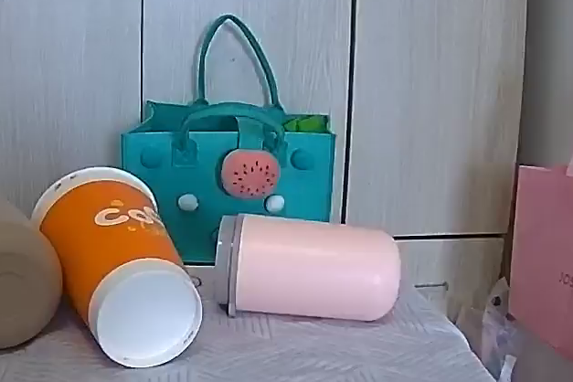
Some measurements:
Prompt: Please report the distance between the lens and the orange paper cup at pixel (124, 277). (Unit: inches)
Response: 13.4 in.

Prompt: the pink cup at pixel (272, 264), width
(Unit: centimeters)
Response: 5.8 cm.

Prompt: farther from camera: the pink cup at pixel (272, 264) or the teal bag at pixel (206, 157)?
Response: The teal bag.

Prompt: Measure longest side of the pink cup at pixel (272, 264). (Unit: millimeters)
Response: 114 mm.

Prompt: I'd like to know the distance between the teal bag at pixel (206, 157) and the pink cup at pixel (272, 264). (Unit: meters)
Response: 0.516 m.

